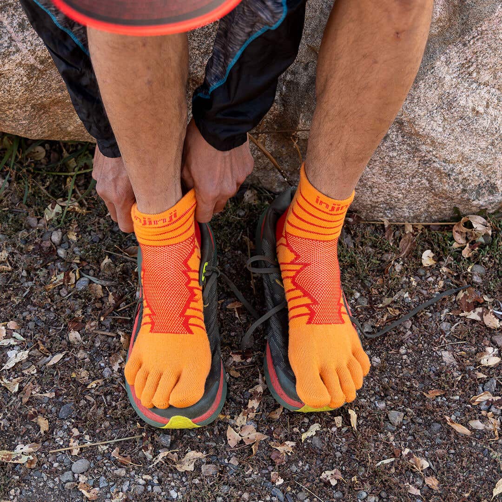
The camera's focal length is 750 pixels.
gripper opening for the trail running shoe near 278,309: 112 millimeters.
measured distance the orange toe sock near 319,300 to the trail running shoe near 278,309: 57 millimeters.
